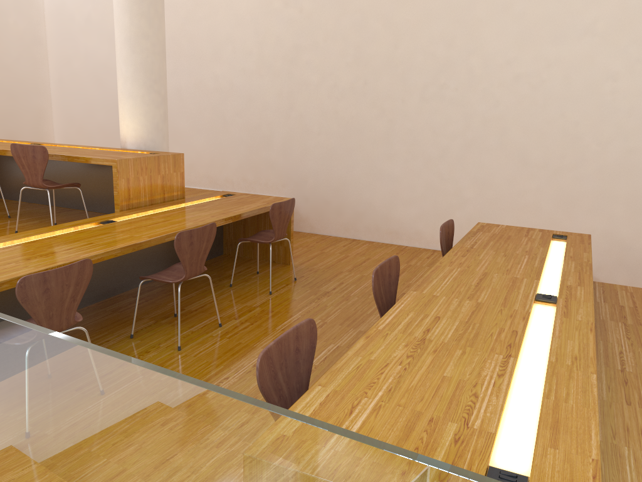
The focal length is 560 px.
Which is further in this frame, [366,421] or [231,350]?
[231,350]

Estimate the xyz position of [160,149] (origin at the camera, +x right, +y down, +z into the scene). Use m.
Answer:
(-1.46, -0.83, 5.04)

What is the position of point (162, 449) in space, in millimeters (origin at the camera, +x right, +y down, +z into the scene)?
(-389, 511, 1367)

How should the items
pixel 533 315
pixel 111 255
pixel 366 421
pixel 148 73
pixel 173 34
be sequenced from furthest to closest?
pixel 173 34
pixel 148 73
pixel 111 255
pixel 533 315
pixel 366 421

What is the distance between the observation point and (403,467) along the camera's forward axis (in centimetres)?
103

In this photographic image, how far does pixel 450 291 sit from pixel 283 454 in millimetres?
1508

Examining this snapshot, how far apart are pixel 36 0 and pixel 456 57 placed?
5.55 meters

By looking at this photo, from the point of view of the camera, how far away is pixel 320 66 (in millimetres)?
5896

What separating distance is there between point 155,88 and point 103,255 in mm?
2400

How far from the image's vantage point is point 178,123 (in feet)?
22.4

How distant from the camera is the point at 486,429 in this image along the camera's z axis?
1425 mm

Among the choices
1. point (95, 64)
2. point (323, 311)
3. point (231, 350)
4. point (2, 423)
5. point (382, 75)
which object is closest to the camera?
point (2, 423)

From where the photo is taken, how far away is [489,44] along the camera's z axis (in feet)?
16.9

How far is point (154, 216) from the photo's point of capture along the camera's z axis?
13.0ft

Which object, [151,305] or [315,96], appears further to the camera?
[315,96]

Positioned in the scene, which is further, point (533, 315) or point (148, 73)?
point (148, 73)

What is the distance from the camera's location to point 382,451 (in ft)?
3.44

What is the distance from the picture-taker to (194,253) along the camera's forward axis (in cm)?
325

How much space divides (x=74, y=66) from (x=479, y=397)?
7.38 metres

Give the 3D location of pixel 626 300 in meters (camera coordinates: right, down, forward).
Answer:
(1.89, 0.37, 3.45)

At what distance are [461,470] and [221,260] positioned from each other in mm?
4293

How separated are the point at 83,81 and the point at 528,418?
290 inches

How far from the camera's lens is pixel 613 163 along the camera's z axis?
4.92 m
